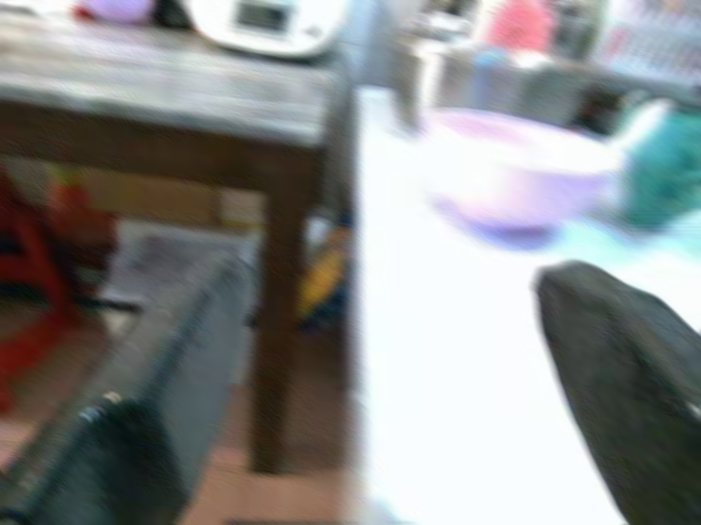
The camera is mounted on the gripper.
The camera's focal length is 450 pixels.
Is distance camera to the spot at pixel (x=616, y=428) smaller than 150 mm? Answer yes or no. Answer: Yes.
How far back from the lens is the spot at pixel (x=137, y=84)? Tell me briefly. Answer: Roughly 536 mm.
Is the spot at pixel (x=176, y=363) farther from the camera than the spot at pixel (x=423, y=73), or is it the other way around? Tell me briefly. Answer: The spot at pixel (x=423, y=73).
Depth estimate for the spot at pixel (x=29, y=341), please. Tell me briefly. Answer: Depth: 934 mm.
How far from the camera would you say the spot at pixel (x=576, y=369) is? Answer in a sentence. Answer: It's roughly 84 mm from the lens.
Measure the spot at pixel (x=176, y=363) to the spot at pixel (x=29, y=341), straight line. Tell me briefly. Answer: Roughly 1104 mm in a straight line.
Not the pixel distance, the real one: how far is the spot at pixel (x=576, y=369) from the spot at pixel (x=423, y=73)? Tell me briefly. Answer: Roughly 504 mm in a straight line.
